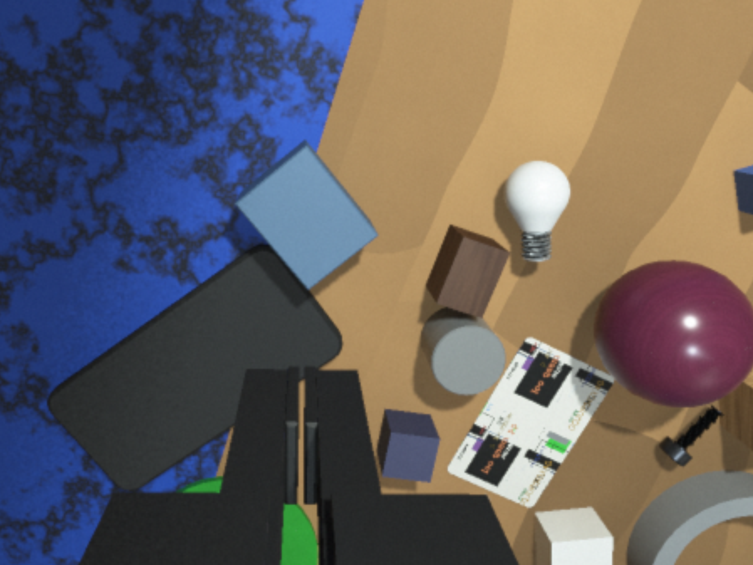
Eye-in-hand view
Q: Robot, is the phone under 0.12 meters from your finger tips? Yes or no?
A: no
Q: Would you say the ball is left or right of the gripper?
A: right
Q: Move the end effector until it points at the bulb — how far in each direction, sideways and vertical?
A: 0.10 meters right, 0.00 meters up
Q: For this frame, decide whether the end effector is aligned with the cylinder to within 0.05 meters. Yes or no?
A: no
